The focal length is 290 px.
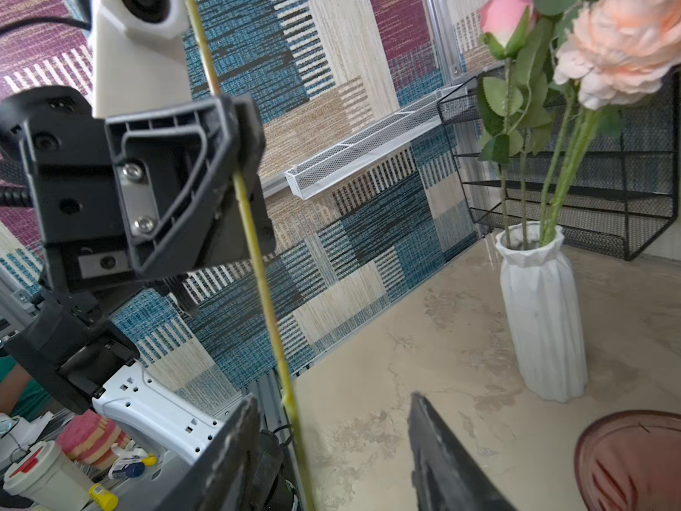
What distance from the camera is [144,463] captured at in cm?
63.2

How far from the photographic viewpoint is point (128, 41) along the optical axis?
0.136 meters

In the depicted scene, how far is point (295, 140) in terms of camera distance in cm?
63.5

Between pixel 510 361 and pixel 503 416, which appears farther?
pixel 510 361

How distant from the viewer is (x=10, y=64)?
1.438ft

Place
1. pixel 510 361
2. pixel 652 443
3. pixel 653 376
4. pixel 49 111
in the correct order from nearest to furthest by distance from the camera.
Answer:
1. pixel 49 111
2. pixel 652 443
3. pixel 653 376
4. pixel 510 361

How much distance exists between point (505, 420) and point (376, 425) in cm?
20.2

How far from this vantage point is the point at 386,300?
836 millimetres

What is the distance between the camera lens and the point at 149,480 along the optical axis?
0.603 metres

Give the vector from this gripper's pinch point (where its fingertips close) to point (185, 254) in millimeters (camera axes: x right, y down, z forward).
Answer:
(-62, -50, 24)

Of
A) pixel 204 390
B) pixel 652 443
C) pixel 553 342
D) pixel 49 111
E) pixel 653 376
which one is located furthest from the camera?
pixel 204 390

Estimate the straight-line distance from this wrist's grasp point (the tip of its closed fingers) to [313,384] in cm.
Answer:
59.5

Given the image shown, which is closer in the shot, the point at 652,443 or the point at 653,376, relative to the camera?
the point at 652,443

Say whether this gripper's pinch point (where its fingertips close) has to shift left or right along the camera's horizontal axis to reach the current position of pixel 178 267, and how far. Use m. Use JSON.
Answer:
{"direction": "left", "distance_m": 0.068}

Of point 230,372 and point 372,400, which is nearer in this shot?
point 372,400

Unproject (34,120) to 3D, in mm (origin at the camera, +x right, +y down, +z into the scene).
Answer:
(-119, -49, 108)

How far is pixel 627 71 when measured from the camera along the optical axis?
0.201 meters

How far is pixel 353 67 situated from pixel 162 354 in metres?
0.741

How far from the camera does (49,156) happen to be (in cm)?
11.0

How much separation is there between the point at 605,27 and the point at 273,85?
541 millimetres

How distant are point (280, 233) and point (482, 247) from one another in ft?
1.776

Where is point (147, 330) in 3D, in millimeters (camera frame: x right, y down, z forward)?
(-419, 152, 616)

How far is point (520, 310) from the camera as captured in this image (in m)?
0.373

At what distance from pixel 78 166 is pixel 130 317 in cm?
60.7

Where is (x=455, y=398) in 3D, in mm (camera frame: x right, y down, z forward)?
(190, 223, 485)

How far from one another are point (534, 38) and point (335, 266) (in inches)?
21.96

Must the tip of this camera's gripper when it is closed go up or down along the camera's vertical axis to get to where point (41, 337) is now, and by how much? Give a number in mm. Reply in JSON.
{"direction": "down", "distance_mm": 28}
